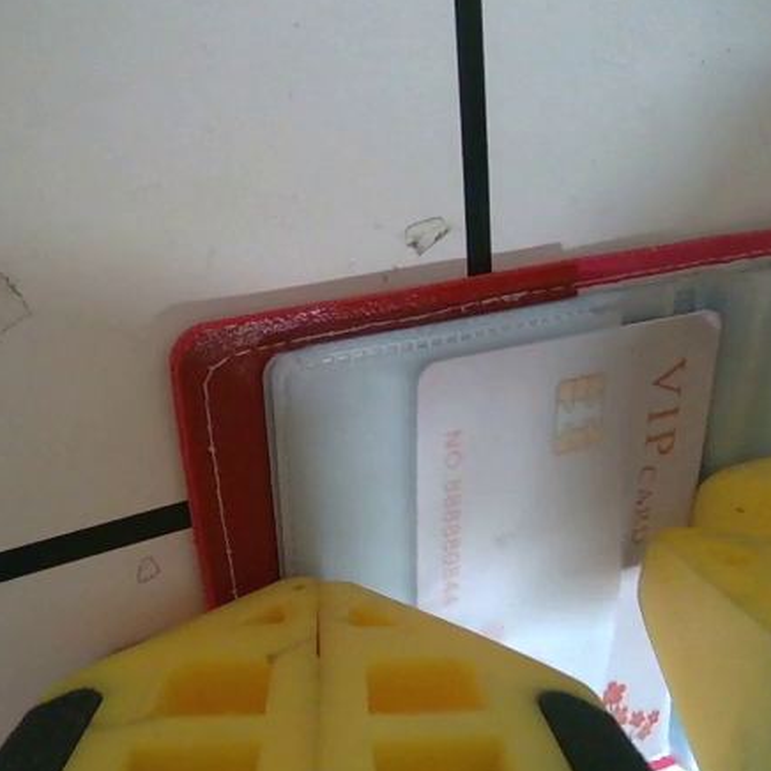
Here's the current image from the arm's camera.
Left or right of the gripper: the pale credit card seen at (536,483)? Right
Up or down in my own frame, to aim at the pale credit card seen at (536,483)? Up
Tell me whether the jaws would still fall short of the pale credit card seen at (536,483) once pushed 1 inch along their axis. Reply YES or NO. NO
